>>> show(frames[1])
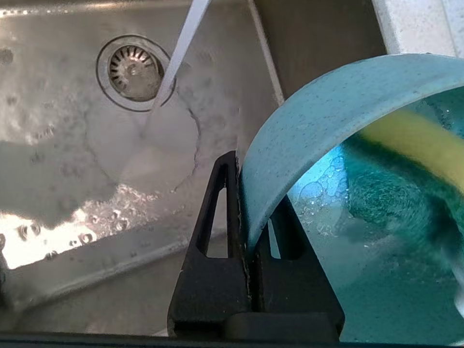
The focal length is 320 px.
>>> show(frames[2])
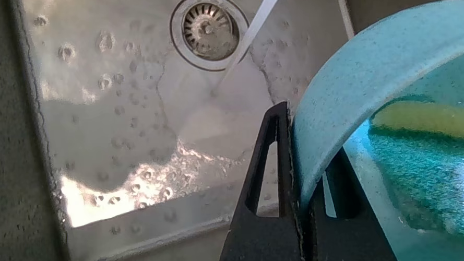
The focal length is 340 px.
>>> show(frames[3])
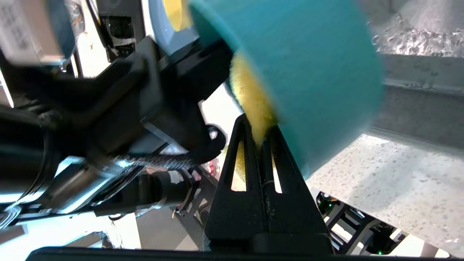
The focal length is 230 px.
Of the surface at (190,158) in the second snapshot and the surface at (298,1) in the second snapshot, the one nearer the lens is the surface at (190,158) in the second snapshot.
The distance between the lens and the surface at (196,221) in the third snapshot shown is 594 mm.
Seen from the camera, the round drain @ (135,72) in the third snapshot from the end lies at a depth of 474 mm.
